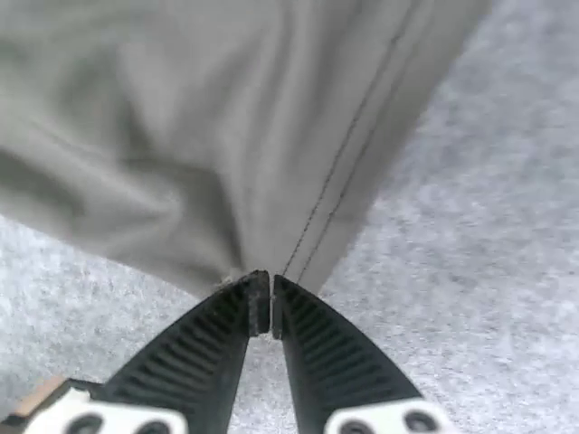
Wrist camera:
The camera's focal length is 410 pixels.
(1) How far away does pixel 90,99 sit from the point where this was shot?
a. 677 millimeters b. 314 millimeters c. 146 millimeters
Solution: c. 146 millimeters
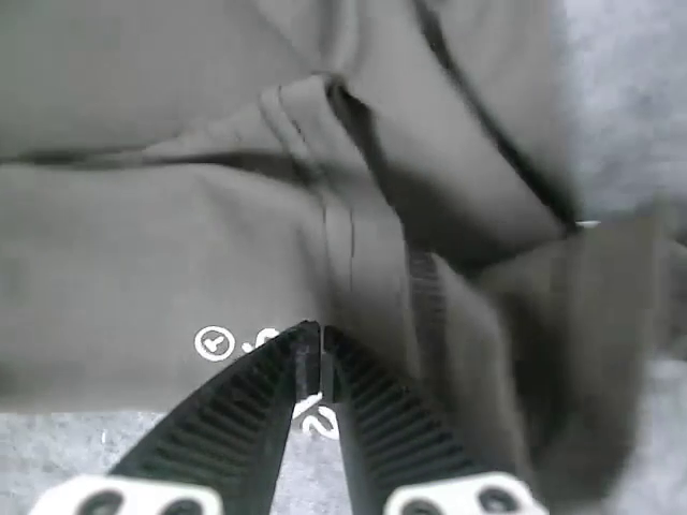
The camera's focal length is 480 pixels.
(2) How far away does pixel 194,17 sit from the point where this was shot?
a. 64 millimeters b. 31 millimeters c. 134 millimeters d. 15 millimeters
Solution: c. 134 millimeters
